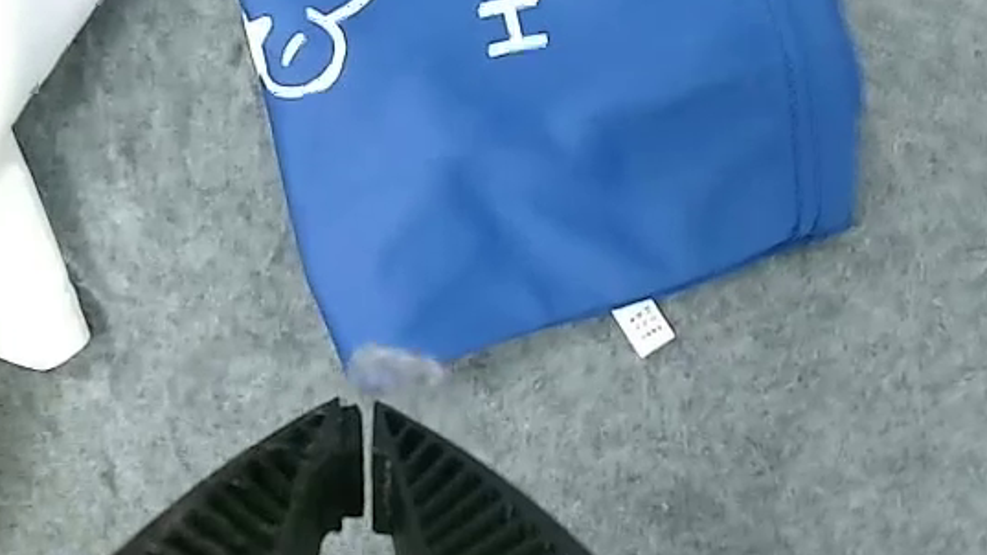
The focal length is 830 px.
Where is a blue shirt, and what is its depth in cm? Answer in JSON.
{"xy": [568, 129], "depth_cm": 25.7}
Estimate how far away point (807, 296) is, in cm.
28.2
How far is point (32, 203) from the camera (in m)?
0.269
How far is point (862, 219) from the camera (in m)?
0.282
